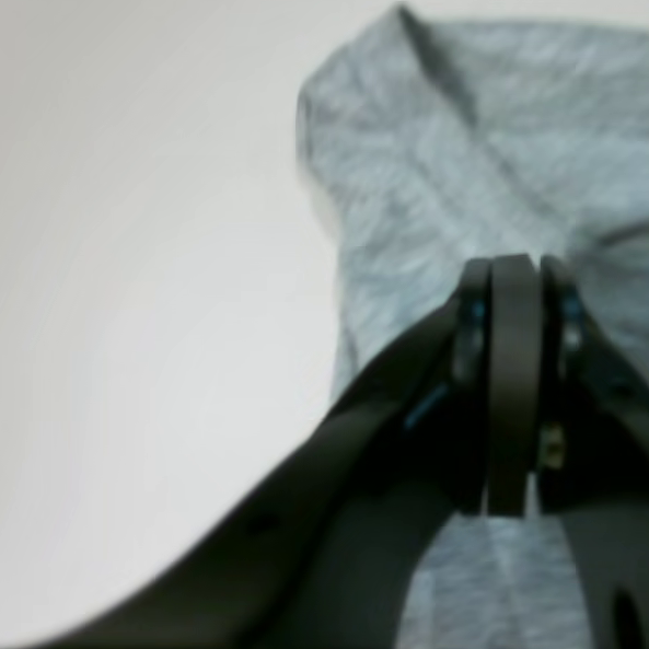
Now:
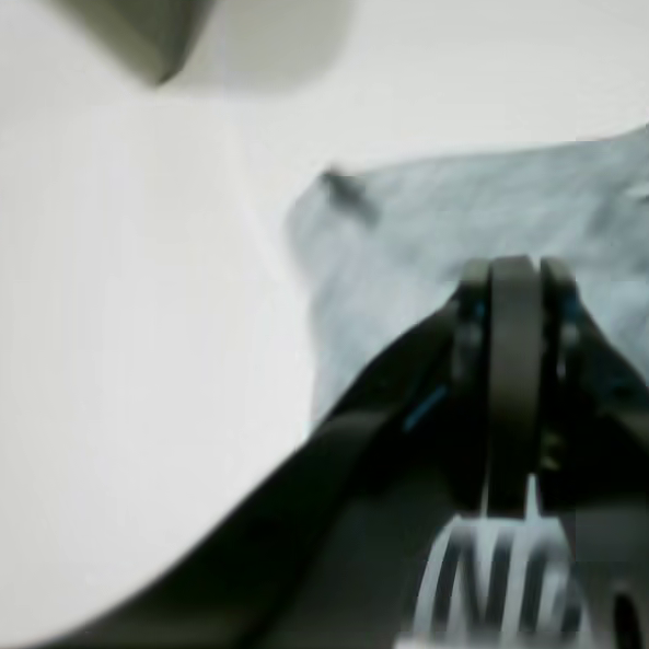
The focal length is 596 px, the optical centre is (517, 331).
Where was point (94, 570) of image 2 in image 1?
out of view
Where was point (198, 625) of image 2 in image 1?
on the gripper
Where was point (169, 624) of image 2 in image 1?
on the gripper
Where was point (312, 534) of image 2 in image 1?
on the gripper
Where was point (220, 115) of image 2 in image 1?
out of view
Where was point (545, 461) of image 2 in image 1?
on the gripper
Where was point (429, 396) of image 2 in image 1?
on the gripper
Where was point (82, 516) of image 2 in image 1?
out of view
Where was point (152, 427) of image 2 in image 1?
out of view
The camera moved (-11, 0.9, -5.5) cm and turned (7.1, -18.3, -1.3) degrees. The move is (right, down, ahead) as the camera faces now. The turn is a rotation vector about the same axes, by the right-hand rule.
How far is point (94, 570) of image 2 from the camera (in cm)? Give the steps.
Match in image 1: out of view, so can't triangulate
Depth ≈ 28.6 cm
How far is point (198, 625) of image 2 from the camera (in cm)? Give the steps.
Match in image 1: it moves with the camera, so can't triangulate
Depth ≈ 5.0 cm
